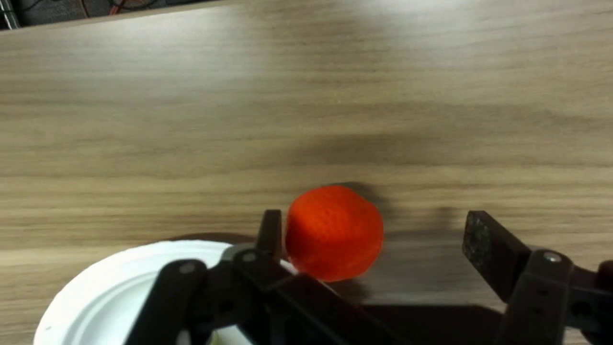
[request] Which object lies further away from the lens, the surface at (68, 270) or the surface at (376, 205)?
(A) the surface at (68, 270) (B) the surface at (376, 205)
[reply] A
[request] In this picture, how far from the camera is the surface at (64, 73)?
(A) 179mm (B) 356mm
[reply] A
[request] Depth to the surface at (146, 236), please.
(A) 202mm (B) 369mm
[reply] A
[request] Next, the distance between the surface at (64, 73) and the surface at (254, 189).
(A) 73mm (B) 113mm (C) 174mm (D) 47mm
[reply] B
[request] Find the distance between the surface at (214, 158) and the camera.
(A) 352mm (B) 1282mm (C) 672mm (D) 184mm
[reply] D
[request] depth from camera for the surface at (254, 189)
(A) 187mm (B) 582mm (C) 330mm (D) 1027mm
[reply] A
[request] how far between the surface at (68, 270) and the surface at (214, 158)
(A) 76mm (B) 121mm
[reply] B
